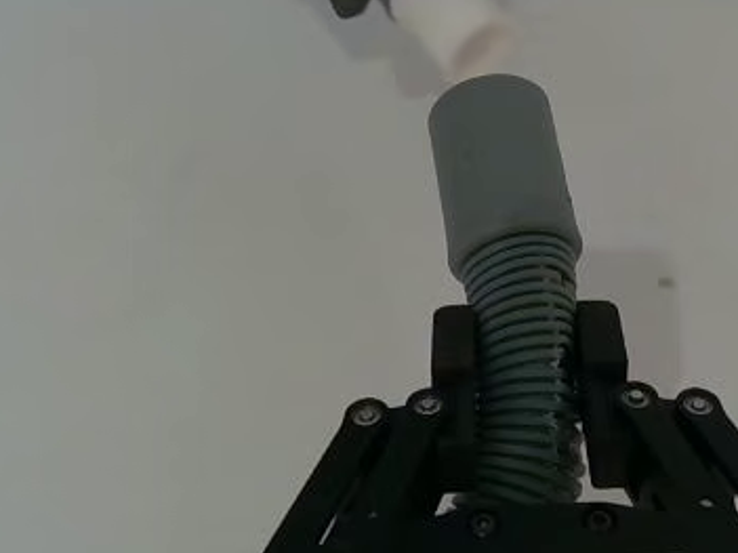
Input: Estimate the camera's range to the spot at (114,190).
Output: 13.6 inches
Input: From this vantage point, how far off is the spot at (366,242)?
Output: 12.7 inches
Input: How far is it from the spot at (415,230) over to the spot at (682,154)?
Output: 4.7 inches
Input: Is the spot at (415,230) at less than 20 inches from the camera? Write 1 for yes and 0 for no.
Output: 1
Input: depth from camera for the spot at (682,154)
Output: 13.2 inches
